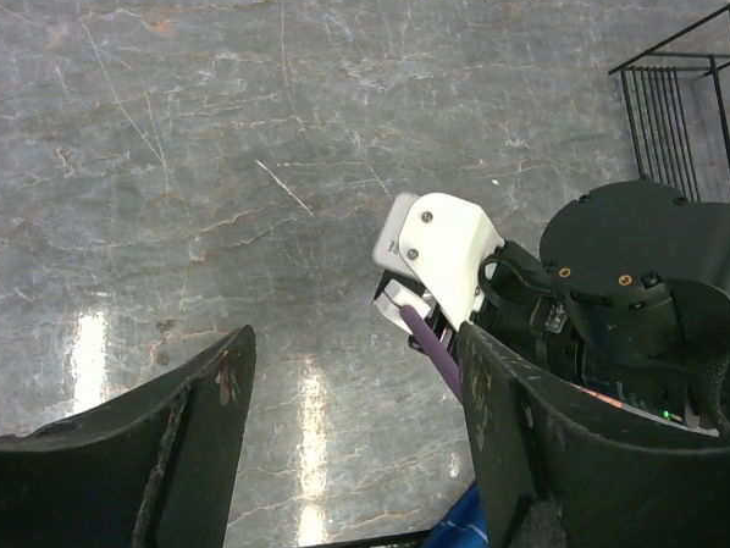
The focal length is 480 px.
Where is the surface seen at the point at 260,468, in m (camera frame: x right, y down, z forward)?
(-0.088, 0.163, 0.399)

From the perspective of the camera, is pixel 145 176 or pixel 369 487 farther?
pixel 369 487

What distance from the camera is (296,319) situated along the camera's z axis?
0.42 m

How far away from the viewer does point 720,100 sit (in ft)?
2.21

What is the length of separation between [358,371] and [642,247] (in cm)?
30.7

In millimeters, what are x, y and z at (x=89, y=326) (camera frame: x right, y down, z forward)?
(-210, 40, 361)

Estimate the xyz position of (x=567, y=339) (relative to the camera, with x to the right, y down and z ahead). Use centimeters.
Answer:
(10.3, 3.4, 24.3)

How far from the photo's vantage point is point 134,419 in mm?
79

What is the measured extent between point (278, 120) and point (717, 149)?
0.62 metres

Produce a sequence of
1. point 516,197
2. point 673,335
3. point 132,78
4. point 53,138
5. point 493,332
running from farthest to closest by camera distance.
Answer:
point 516,197
point 132,78
point 53,138
point 493,332
point 673,335

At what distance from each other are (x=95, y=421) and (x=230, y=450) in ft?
0.16

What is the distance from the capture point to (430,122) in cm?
49.6

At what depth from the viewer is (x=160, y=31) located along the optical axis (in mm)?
402

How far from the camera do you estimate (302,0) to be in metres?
0.45

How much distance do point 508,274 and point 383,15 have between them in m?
0.34

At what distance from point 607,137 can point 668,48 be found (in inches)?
7.39

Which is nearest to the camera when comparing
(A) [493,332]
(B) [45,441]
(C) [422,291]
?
(B) [45,441]

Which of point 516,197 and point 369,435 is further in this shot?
point 516,197

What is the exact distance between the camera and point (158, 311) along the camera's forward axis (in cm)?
38.1

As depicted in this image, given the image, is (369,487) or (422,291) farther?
(369,487)

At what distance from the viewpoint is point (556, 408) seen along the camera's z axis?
86 mm

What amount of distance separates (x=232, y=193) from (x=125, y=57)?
0.453ft

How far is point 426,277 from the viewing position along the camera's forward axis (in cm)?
22.7
